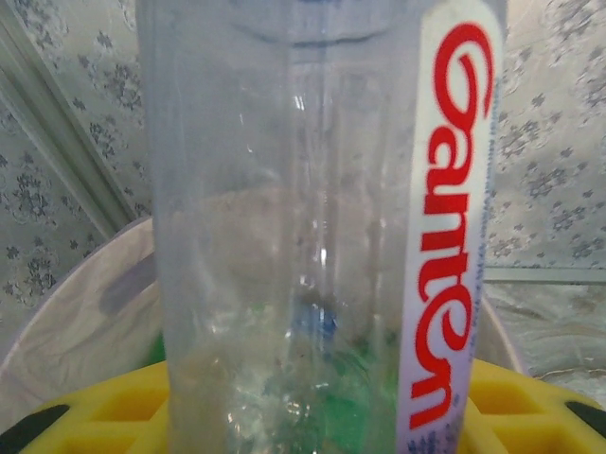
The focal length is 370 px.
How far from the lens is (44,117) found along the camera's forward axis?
36.4 centimetres

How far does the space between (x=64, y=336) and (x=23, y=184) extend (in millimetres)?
221

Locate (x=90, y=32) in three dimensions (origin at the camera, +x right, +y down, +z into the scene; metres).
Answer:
(-0.192, -0.172, 0.324)

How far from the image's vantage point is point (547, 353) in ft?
1.562

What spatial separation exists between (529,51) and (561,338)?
1.222 ft

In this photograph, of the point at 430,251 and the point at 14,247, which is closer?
the point at 430,251

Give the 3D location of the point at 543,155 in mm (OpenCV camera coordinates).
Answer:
(262, -80, 409)

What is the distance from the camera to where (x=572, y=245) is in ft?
1.741

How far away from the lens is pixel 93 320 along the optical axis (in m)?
0.237

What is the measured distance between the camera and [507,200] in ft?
1.528

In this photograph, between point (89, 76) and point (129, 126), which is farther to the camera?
point (129, 126)

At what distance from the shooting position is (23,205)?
36.1cm

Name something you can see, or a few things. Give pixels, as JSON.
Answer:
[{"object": "clear plastic bottle", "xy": [303, 218]}]

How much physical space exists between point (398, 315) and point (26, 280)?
1.415 feet

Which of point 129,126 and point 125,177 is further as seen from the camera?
point 125,177

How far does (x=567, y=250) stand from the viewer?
53.9 cm

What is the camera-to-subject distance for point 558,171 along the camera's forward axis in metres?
0.426

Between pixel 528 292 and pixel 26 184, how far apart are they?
0.636 metres
